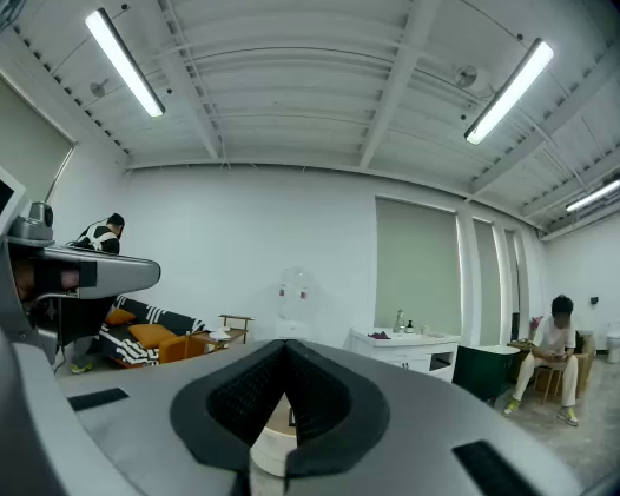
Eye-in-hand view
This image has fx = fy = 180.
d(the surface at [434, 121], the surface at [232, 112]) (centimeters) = 216
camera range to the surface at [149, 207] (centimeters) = 203
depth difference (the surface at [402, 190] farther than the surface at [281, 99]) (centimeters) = 84
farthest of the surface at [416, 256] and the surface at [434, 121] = surface at [416, 256]
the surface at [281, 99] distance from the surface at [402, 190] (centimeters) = 189
